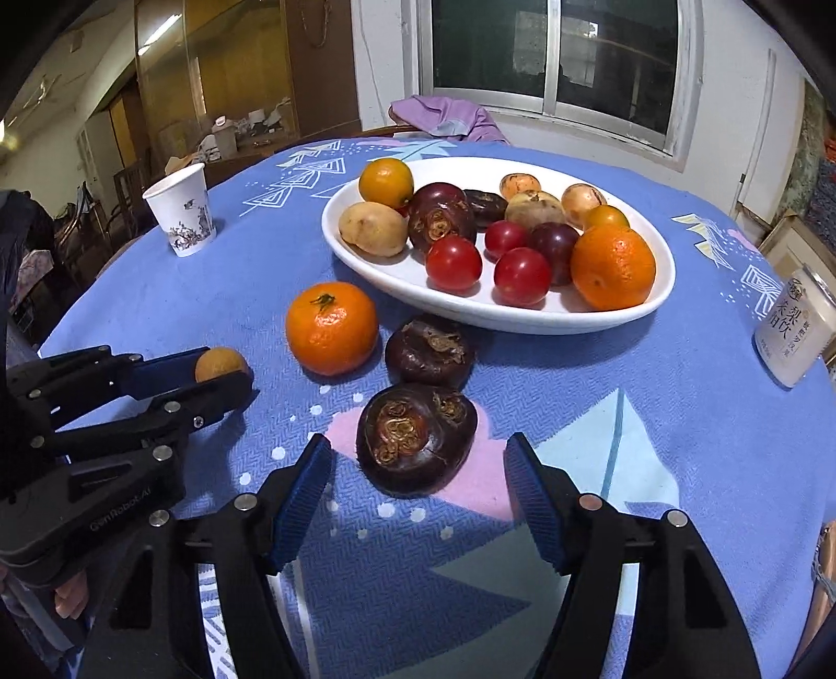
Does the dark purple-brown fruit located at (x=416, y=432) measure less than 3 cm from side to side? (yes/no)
No
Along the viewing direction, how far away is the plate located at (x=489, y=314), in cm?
Approx. 12.9 cm
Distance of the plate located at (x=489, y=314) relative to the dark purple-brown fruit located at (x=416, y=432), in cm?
Approx. 5.5 cm
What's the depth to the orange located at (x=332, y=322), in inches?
Approx. 5.2 in
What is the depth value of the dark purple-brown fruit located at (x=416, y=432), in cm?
Approx. 11.3 cm
